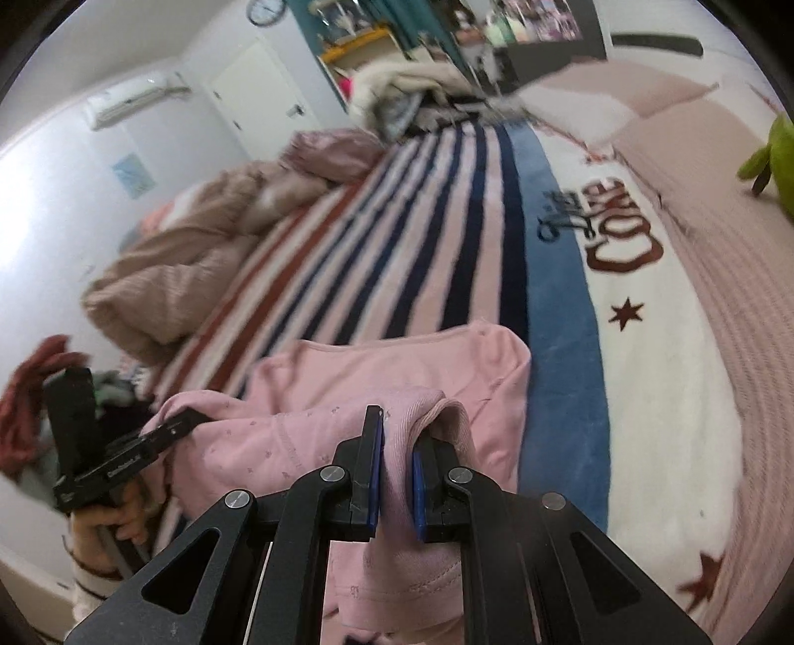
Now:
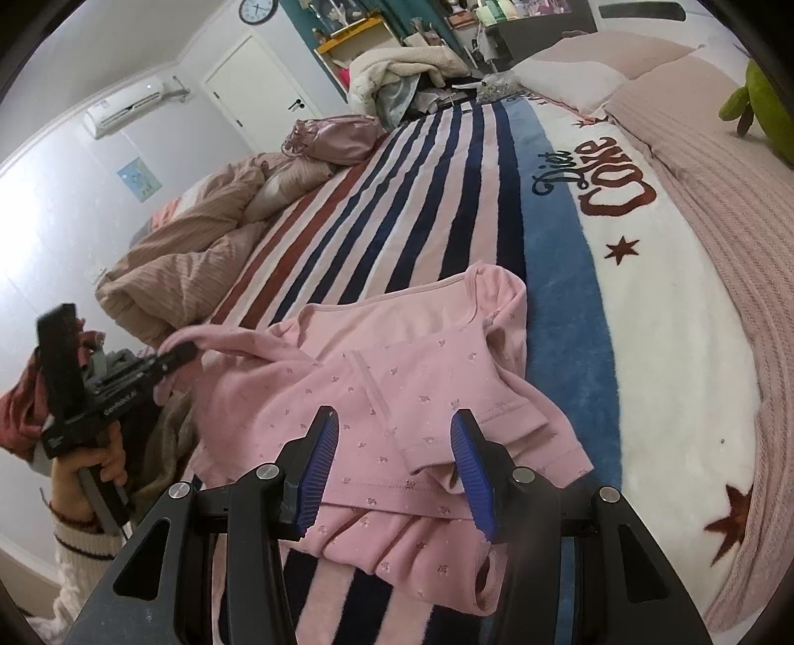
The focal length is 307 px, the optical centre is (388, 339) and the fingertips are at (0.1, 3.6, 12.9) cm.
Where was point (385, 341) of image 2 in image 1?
[382, 393]
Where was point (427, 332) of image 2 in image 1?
[425, 391]
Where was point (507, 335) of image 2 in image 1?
[508, 404]
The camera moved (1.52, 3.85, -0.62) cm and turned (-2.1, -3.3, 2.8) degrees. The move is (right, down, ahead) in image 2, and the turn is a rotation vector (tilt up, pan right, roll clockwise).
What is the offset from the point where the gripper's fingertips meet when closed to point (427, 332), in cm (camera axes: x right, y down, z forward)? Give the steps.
In image 1: (425, 391)
Lens distortion: small
Corrected for the turn = (425, 391) rotated by (2.1, 3.3, -2.8) degrees = (445, 378)
Parallax in y = 378 - 332 = 46 px
Pixels from centre = 378 - 339 = 39 px
Depth = (focal length * move down - pixels from centre * move ahead) / parallax = (307 * 3.85 - 39 * (-0.62)) / 46 = (1181.95 - (-24.18)) / 46 = 1206.13 / 46 = 26.2 cm
Right of the camera = (x - centre x) * depth / focal length = (427 - 388) * 26.2 / 307 = 3.3 cm
Down from the camera = (y - centre y) * depth / focal length = (332 - 339) * 26.2 / 307 = -0.6 cm
From the fingertips = (right, down, depth) - fingertips = (3.3, -0.6, 26.2) - (0.1, 3.6, 12.9) = (3.2, -4.2, 13.3) cm
Is that point where the fingertips would close? no
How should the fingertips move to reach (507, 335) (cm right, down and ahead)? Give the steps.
In image 1: (508, 404)
Lens distortion: too large to triangulate
Depth: about 20.0 cm
Right of the camera: about 8.2 cm
Down from the camera: about -0.3 cm
From the fingertips = (right, down, depth) - fingertips = (8.2, -0.3, 20.0) - (0.1, 3.6, 12.9) = (8.1, -3.9, 7.1) cm
Is that point where the fingertips would close? no
